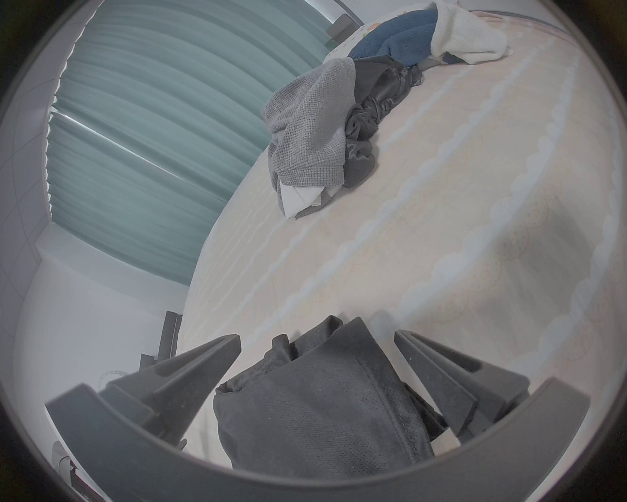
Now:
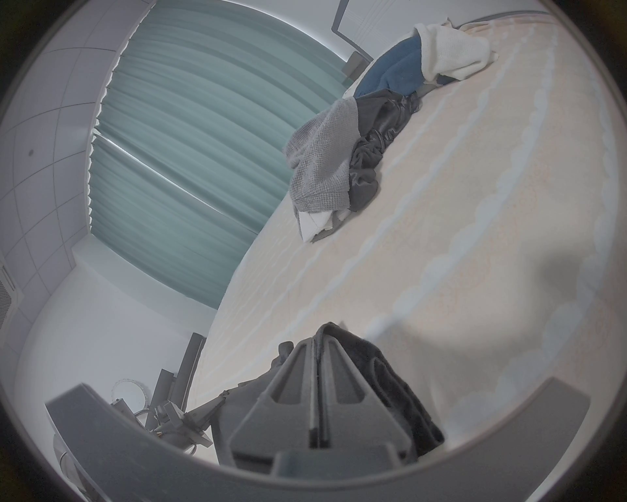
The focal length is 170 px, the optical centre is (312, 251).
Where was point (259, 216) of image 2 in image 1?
[227, 184]
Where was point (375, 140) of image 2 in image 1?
[371, 108]
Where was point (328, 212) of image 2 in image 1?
[320, 188]
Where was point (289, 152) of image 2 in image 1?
[270, 114]
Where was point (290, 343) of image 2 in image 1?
[285, 336]
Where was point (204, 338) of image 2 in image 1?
[179, 317]
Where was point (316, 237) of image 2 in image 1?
[300, 213]
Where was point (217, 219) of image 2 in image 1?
[182, 189]
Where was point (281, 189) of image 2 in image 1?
[252, 154]
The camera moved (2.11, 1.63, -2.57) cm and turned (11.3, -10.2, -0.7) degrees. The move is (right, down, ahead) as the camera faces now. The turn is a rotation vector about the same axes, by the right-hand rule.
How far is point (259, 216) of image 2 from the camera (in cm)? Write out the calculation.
Match in image 1: (227, 184)
Lens distortion: too large to triangulate
Estimated depth ≈ 159.1 cm
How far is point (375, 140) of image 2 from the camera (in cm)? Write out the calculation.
Match in image 1: (371, 108)
Lens distortion: too large to triangulate
Estimated depth ≈ 23.7 cm
